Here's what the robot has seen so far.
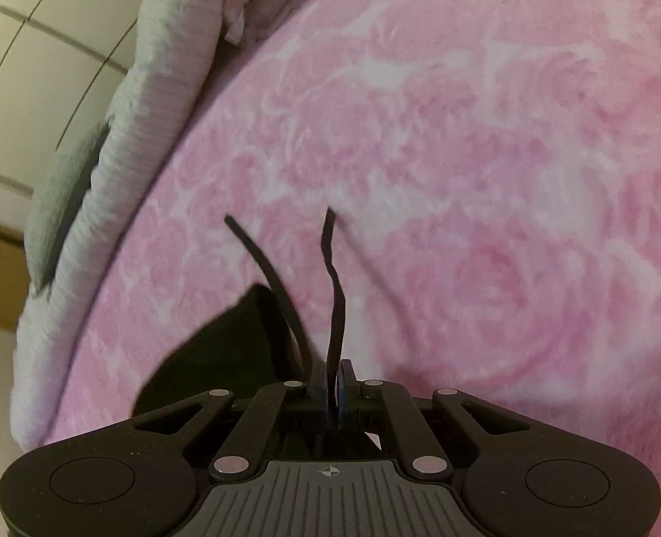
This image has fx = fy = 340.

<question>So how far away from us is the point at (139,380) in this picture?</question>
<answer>14.6 inches</answer>
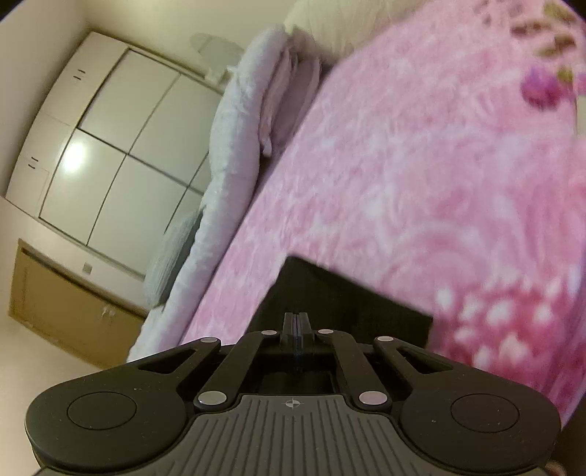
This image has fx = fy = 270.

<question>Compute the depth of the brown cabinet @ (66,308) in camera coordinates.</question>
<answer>74.8 inches</answer>
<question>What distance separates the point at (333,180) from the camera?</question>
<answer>16.2 inches</answer>
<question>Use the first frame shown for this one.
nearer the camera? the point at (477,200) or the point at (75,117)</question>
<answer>The point at (477,200)</answer>
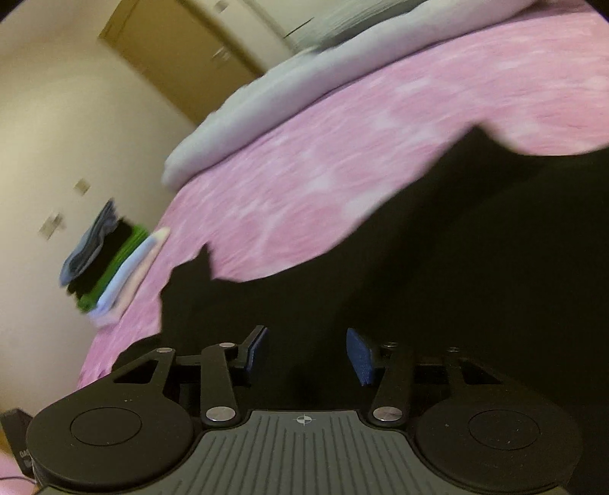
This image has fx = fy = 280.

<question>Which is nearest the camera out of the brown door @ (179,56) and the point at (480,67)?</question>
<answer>The point at (480,67)</answer>
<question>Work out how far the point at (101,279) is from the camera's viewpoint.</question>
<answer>21.9 inches</answer>
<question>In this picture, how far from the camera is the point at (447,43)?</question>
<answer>15.7 inches</answer>
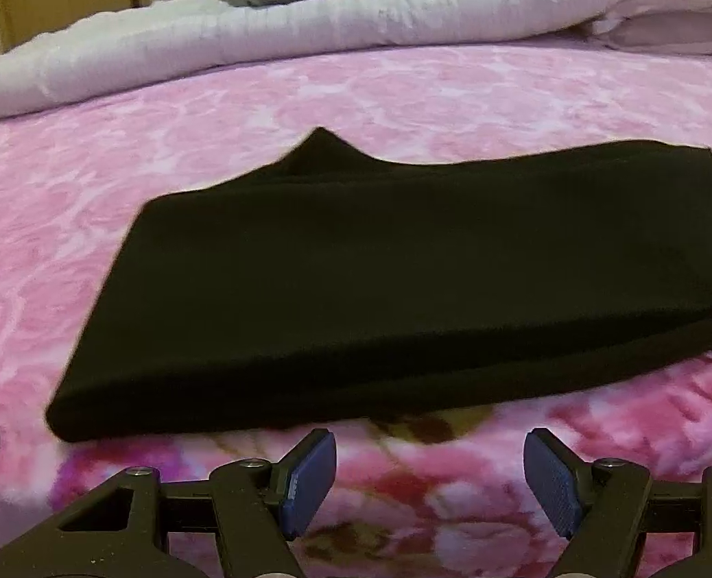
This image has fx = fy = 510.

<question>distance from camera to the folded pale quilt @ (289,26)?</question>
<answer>32.3 inches</answer>
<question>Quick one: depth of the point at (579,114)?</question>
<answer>20.7 inches</answer>
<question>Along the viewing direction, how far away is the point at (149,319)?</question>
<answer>9.5 inches</answer>
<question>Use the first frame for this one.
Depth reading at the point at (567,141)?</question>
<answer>6.3 inches</answer>
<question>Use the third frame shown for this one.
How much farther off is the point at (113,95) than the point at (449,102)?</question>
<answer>46.0 inches</answer>
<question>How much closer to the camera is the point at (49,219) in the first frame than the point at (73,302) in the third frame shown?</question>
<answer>19.5 inches</answer>
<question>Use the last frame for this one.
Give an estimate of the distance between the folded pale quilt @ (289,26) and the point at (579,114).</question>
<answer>21.6 inches</answer>
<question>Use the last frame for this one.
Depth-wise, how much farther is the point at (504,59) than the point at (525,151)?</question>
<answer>10.9 inches</answer>
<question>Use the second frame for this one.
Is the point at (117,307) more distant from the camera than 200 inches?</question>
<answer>No</answer>
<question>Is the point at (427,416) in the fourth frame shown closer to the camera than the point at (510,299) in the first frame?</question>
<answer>No</answer>
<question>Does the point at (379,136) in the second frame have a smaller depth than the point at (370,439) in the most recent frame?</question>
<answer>No</answer>
